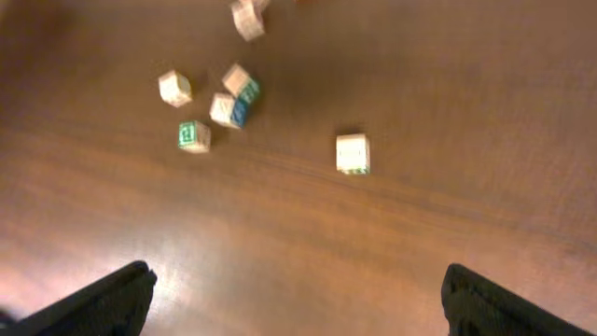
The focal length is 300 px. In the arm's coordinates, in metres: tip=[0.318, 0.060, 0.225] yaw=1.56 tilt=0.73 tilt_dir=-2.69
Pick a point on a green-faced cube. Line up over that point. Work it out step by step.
Green-faced cube: at (351, 144)
Where the gripper would land: (381, 248)
Error right in the image ≈ -0.021 m
Error up in the image ≈ 0.103 m
Image right, in the arm's axes = (cos(yaw), sin(yaw)) = (cos(1.56), sin(1.56)) = (0.011, 1.000)
Image up, in the arm's axes = (-sin(yaw), cos(yaw)) = (-1.000, 0.011)
Move = error right × image right + error up × image up = -0.021 × (0.011, 1.000) + 0.103 × (-1.000, 0.011) = (-0.103, -0.020) m
Target = tip + move = (0.318, 0.060) + (-0.103, -0.020) = (0.215, 0.040) m
Distance to move = √((-0.103)² + (-0.020)²) = 0.105 m
Lined up before the move (within 0.02 m)? 0.105 ≥ 0.02, so no
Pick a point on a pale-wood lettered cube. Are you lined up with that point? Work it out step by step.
Pale-wood lettered cube: at (174, 85)
Where the gripper would land: (381, 248)
Error right in the image ≈ -0.268 m
Error up in the image ≈ 0.215 m
Image right, in the arm's axes = (cos(yaw), sin(yaw)) = (cos(1.56), sin(1.56)) = (0.011, 1.000)
Image up, in the arm's axes = (-sin(yaw), cos(yaw)) = (-1.000, 0.011)
Move = error right × image right + error up × image up = -0.268 × (0.011, 1.000) + 0.215 × (-1.000, 0.011) = (-0.218, -0.266) m
Target = tip + move = (0.318, 0.060) + (-0.218, -0.266) = (0.100, -0.206) m
Distance to move = √((-0.218)² + (-0.266)²) = 0.344 m
Lined up (within 0.02 m)? 0.344 ≥ 0.02, so no
